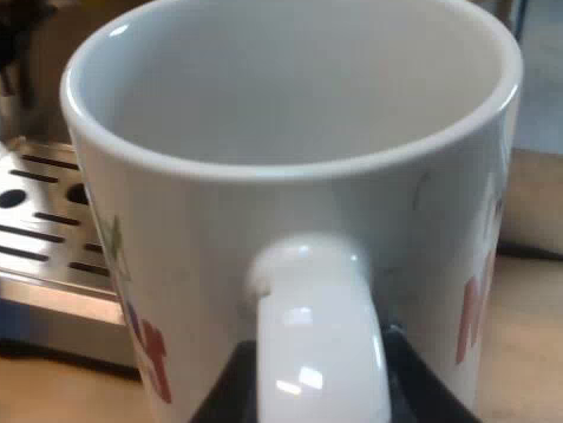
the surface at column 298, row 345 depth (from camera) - 89mm
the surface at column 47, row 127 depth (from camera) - 471mm
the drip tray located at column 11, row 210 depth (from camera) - 430mm
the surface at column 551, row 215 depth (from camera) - 448mm
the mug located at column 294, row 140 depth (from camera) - 178mm
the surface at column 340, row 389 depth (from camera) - 84mm
